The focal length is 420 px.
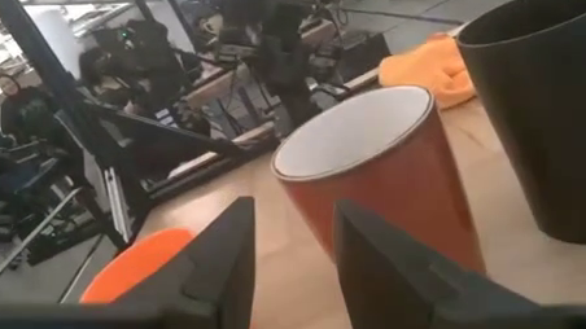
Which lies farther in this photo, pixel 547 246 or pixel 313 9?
pixel 313 9

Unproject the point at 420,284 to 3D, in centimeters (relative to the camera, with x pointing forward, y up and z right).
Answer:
(6.5, -1.8, 1.9)

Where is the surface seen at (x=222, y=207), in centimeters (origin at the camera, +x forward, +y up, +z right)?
(65.3, -6.8, -11.1)

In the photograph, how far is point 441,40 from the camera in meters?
0.722

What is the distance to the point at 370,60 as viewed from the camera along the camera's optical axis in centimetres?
254.4

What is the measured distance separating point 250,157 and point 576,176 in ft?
2.019

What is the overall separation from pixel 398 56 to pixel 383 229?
74.2 cm

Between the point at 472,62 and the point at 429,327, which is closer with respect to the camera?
the point at 429,327

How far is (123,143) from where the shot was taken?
798mm

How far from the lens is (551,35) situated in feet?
0.612

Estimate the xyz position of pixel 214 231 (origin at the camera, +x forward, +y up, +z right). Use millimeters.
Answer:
(83, -13, -16)

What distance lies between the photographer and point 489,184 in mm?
334

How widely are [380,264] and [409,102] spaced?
0.139m

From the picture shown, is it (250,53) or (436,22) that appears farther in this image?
(436,22)

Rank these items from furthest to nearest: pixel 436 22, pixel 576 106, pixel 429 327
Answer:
pixel 436 22, pixel 576 106, pixel 429 327

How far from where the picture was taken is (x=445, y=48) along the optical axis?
2.331ft

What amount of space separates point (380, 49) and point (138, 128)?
206.1 cm

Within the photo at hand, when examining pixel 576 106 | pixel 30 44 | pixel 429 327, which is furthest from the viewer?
pixel 30 44

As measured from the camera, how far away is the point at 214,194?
721 millimetres

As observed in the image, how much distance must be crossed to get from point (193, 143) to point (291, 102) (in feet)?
0.673

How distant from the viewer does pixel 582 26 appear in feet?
0.605

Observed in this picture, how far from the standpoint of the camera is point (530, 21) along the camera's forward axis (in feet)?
0.800

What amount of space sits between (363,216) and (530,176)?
0.188m
